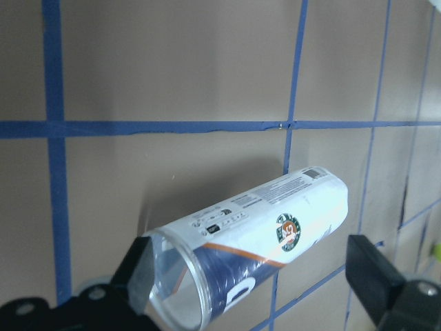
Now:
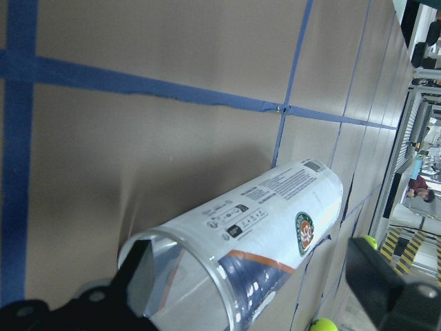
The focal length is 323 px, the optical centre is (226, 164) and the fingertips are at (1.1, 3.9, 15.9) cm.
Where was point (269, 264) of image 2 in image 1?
[242, 255]
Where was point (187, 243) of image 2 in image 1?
[172, 238]
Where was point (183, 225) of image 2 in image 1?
[175, 225]
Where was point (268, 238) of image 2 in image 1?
[243, 235]
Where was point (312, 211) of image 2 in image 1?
[299, 213]
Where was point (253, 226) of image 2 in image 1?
[231, 225]
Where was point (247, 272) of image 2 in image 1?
[219, 261]
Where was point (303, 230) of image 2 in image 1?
[285, 229]
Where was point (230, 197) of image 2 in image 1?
[221, 204]
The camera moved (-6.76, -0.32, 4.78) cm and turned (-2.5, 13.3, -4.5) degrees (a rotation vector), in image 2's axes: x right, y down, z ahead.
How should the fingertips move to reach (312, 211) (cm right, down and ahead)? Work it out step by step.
Same point in image 1: (299, 213)
Lens distortion: small
With the camera's turn undone = (299, 213) rotated by (2.5, -13.3, 4.5) degrees = (219, 200)
Shift in x = 219 - 312 = -93 px
Pixels from centre = 219 - 226 = -7 px
Depth = (focal length * move right - pixels from centre * move ahead) / shift = (323 * (-6.76) - (-7) * 4.78) / (-93) = (-2183.48 - (-33.46)) / (-93) = -2150.02 / (-93) = 23.1 cm
Right of the camera = (x - centre x) * depth / focal length = (312 - 226) * 23.1 / 323 = 6.2 cm
Down from the camera = (y - centre y) * depth / focal length = (211 - 164) * 23.1 / 323 = 3.4 cm
From the fingertips = (right, down, depth) - fingertips = (6.2, 3.4, 23.1) - (1.1, 3.9, 15.9) = (5.1, -0.5, 7.2) cm
Between the fingers? no
